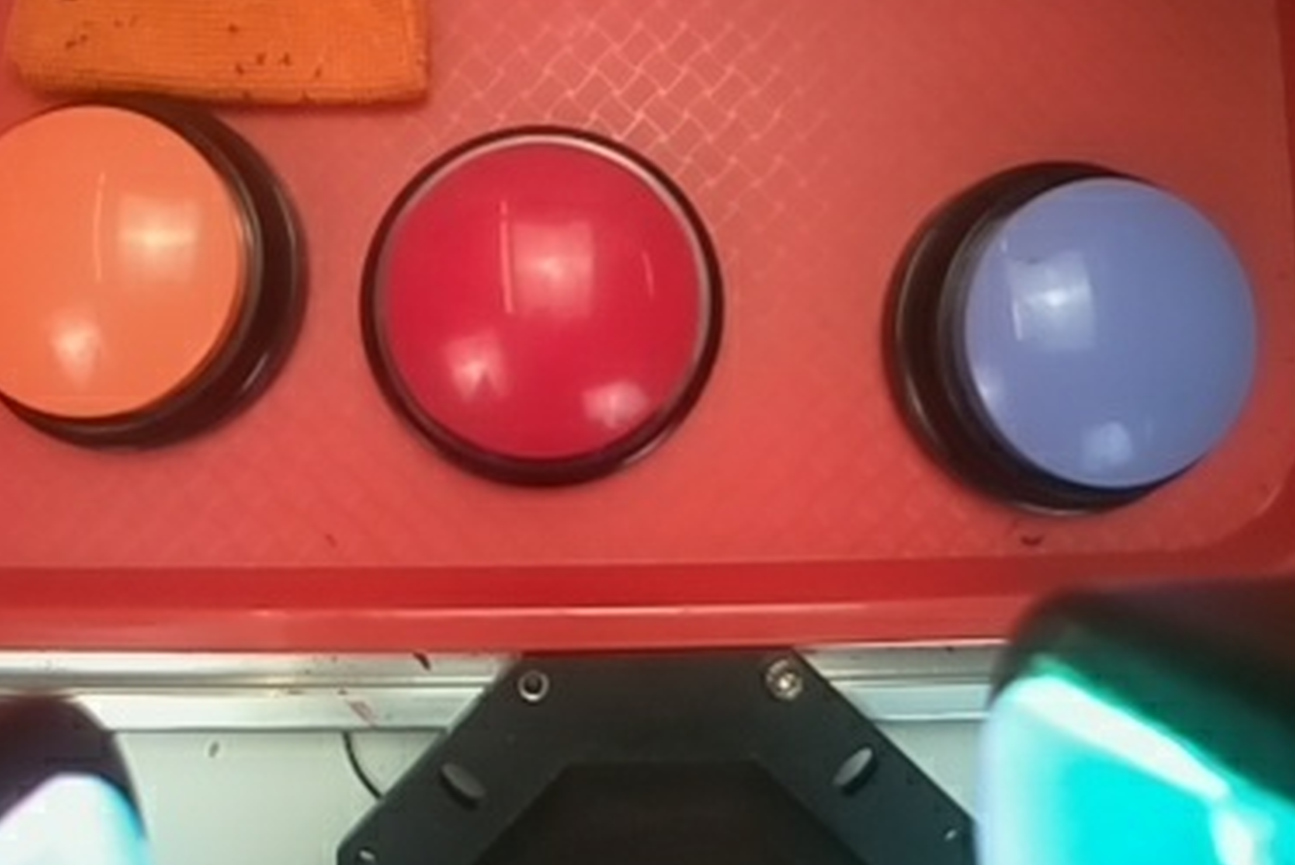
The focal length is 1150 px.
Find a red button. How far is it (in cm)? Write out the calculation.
Position in the image: (543, 297)
Endpoints: (419, 181), (667, 429)
Size in the image = sqrt((667 - 419)^2 + (429 - 181)^2) = 351 px
Real size: about 8.2 cm
Depth = focal length * real size / size in the image = 1150 * 8.2 / 351 = 26.9 cm
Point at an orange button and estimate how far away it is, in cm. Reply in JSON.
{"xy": [105, 262], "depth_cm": 26.1}
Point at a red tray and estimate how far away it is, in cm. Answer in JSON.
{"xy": [591, 550], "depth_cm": 29.4}
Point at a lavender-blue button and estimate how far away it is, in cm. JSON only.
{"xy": [1102, 331], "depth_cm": 26.0}
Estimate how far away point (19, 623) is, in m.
0.280
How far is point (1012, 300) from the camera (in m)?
0.263
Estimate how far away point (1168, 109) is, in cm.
30.1
